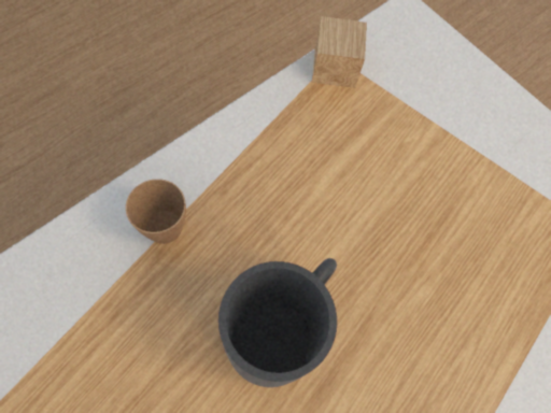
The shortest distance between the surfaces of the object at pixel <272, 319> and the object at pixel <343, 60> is 20.2 cm.
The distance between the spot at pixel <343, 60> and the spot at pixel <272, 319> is 24.6 cm.
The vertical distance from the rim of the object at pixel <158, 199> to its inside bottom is 4.6 cm.
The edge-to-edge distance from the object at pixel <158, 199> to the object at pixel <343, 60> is 18.4 cm.
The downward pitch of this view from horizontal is 67 degrees.
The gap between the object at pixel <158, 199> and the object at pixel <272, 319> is 7.2 cm.
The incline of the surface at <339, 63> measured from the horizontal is 90 degrees.
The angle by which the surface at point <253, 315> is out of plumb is 90 degrees.
